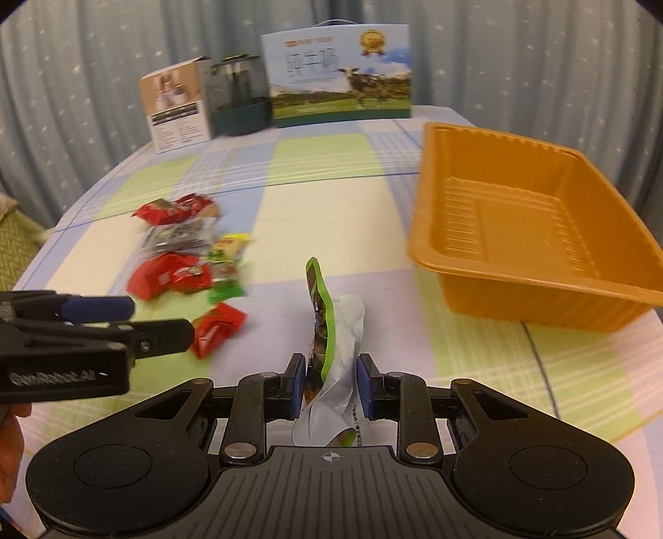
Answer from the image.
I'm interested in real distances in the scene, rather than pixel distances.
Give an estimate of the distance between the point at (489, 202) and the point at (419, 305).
17.9 cm
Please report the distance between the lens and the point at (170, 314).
22.7 cm
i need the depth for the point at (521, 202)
30.1 cm
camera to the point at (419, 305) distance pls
21.4 cm
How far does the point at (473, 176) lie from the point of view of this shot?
33.3 cm
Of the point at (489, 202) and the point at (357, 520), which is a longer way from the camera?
the point at (489, 202)
